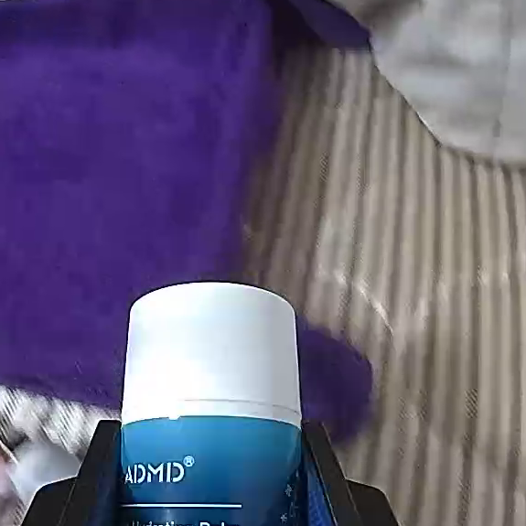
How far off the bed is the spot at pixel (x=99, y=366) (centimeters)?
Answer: 3.8
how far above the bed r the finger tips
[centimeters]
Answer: 4.9
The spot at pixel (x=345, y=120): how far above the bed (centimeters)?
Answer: 0.0
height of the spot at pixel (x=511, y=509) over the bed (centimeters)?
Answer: 0.0
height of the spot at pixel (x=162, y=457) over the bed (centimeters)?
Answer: 8.7
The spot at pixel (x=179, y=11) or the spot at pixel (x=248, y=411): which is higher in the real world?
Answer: spot at pixel (x=248, y=411)
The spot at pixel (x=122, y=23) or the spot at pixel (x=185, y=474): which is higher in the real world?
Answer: spot at pixel (x=185, y=474)
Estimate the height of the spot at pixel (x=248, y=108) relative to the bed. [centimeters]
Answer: 3.5
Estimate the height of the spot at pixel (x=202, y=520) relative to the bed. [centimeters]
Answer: 8.7
